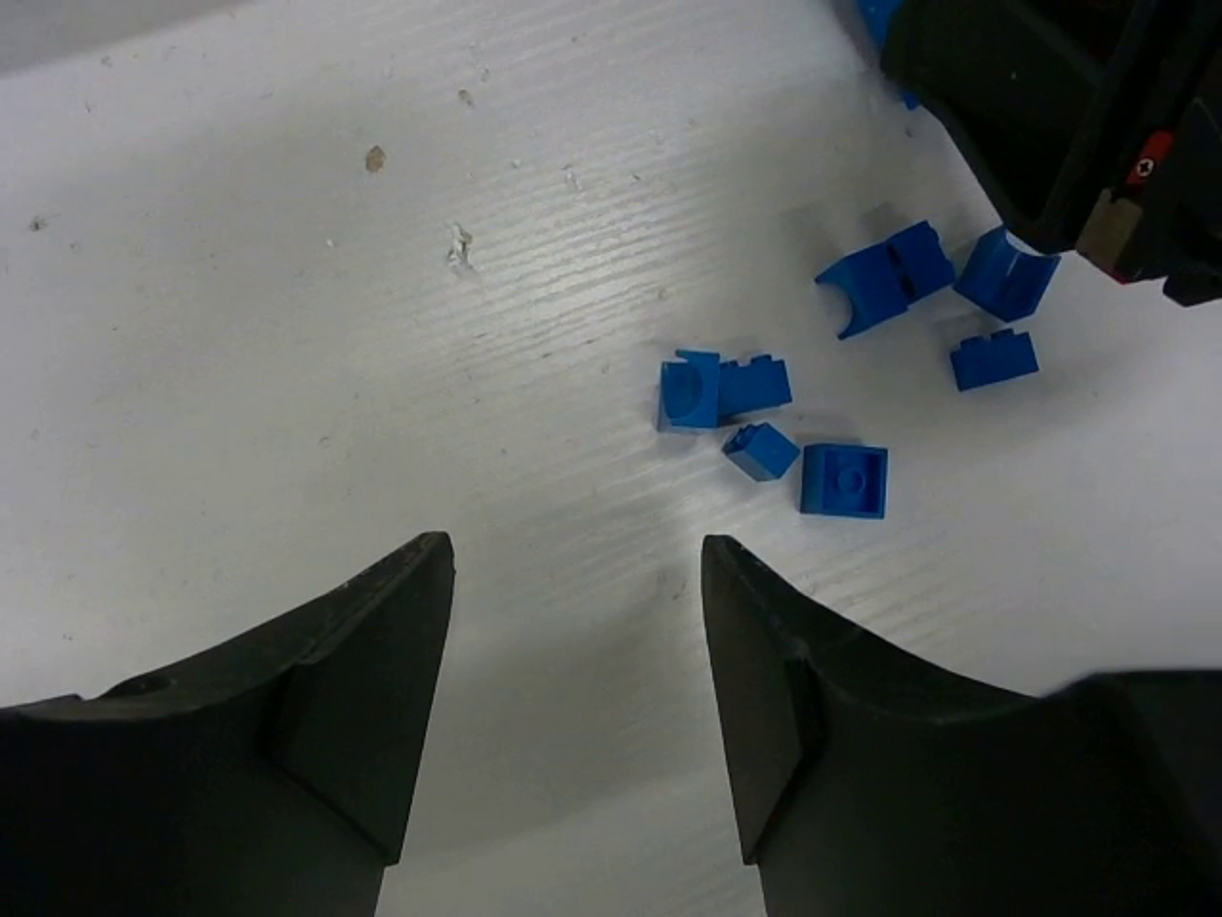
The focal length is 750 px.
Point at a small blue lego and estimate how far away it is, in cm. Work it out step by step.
Location: (905, 268)
Endpoints: (870, 247), (901, 313)
Apparent size = √((901 − 870)² + (313 − 247)²) = 73 px
True size ≈ 1.5 cm
Depth = focal length × true size / apparent size = 750 × 1.5 / 73 = 15.4 cm
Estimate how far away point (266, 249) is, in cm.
15.9
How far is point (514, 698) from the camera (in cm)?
16.1
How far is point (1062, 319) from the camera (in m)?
0.18
